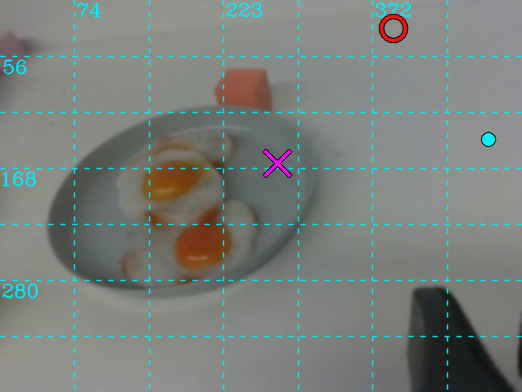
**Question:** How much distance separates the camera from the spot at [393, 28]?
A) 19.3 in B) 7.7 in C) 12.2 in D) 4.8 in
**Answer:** A

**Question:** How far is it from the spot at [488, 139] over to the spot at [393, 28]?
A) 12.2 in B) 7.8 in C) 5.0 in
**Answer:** B

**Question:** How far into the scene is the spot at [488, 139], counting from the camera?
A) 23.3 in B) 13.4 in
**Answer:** B

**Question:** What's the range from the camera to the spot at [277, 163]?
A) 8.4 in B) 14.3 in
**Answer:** B

